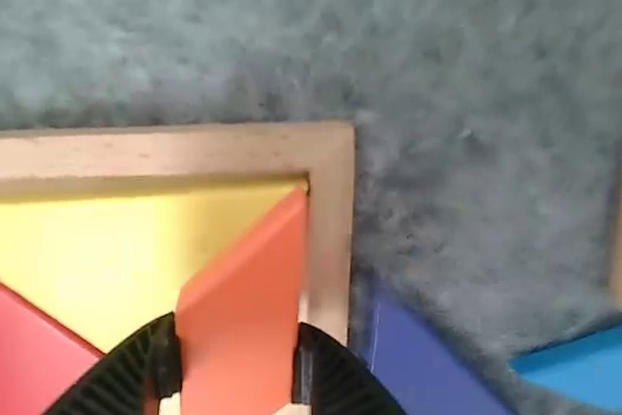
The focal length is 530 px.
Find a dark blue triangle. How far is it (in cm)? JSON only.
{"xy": [416, 376], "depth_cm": 14.4}
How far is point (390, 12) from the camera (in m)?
0.115
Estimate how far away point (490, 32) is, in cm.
11.6
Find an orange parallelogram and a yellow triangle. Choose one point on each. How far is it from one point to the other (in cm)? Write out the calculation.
Orange parallelogram: pixel (240, 316), depth ~ 11.5 cm
Yellow triangle: pixel (94, 247), depth ~ 13.1 cm
Offset across the image ~ 4.0 cm
Depth offset = 13.1 - 11.5 = 1.6 cm
Total distance = sqrt(offset across the image**2 + depth offset**2) = sqrt(4.0**2 + 1.6**2) = 4.3 cm
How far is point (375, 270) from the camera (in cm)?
13.9
